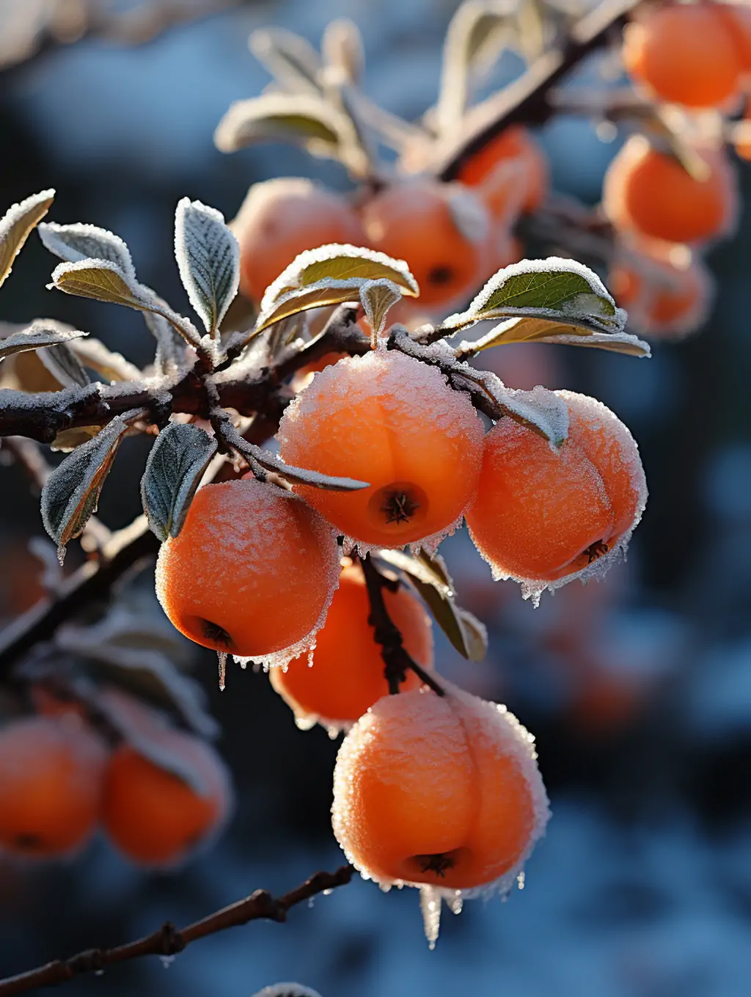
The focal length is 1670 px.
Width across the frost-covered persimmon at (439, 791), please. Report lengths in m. approximately 0.046 meters
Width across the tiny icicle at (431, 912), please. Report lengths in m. approximately 0.004 meters
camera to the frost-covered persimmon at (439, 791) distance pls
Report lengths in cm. approximately 34.8 centimeters
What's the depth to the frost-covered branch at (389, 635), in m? approximately 0.375 meters
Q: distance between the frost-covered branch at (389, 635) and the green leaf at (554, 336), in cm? approximately 8.2 centimeters
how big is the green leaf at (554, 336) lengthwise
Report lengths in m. approximately 0.037 meters
